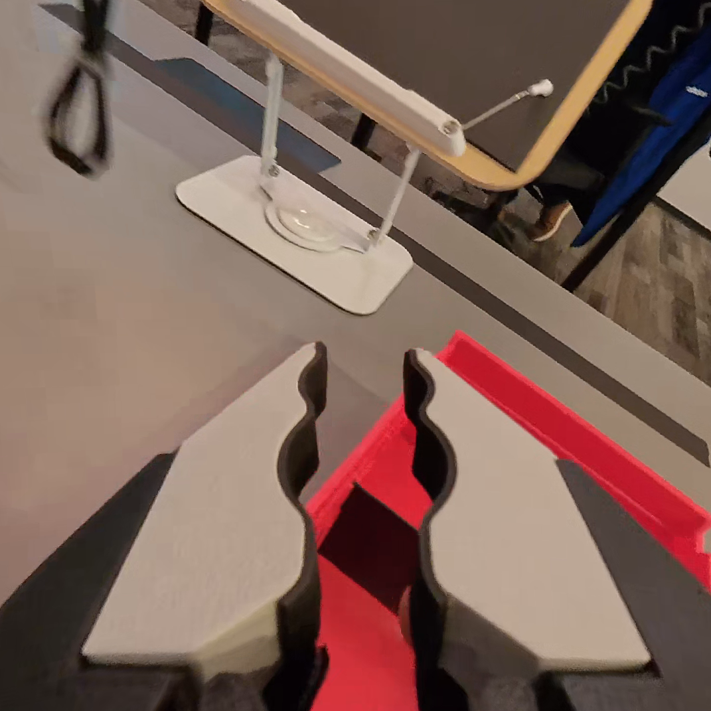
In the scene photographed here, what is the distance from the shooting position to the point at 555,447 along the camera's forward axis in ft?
1.208

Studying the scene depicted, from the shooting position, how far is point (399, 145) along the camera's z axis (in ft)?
9.451

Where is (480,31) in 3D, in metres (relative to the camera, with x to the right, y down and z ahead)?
(0.101, -0.254, 0.451)

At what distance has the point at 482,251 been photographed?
2.388ft

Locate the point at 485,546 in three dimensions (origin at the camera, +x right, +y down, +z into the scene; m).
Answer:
(0.019, 0.028, 0.075)

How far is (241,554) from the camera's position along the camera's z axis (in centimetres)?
7.4

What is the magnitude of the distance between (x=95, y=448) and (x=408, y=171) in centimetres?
34.3

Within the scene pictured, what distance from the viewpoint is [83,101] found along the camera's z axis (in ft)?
1.911

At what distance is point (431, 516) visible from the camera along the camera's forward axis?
0.080 metres

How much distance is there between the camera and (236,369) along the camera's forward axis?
0.408m

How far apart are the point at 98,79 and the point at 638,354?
0.684m

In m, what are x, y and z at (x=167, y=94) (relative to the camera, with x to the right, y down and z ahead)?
(-0.221, -0.304, 0.674)

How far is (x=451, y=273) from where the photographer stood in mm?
654

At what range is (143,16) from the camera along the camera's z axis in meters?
0.808
